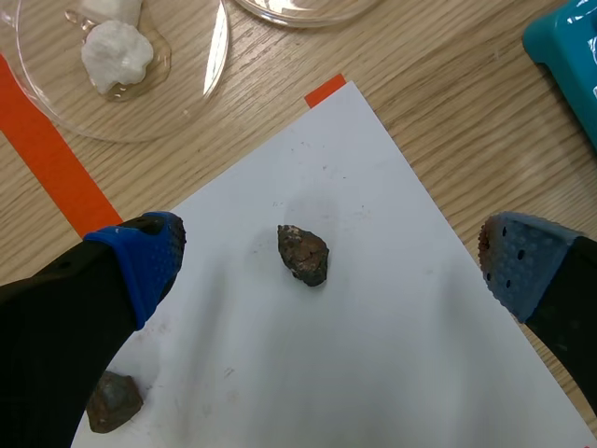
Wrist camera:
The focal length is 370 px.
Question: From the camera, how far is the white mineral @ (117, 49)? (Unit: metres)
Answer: about 0.142 metres

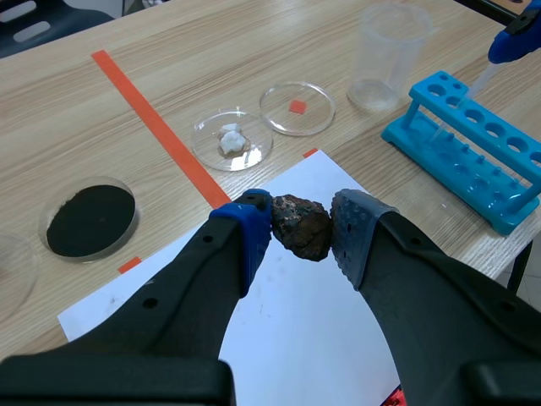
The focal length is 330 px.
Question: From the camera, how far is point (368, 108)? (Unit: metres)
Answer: about 0.411 metres

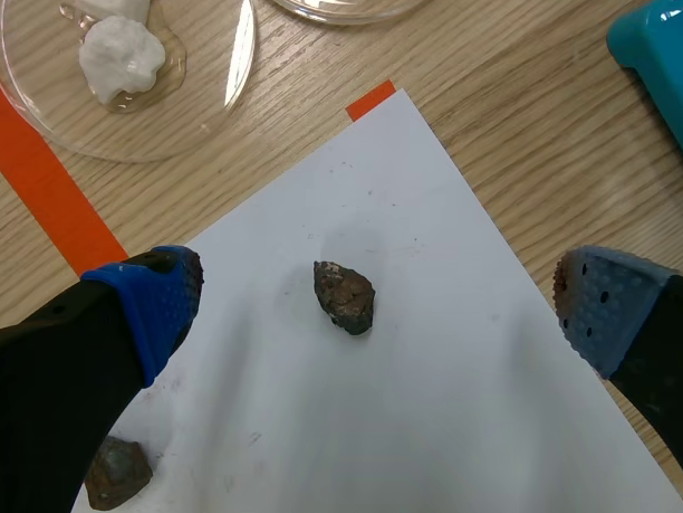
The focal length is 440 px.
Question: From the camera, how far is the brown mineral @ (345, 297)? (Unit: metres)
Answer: about 0.144 metres

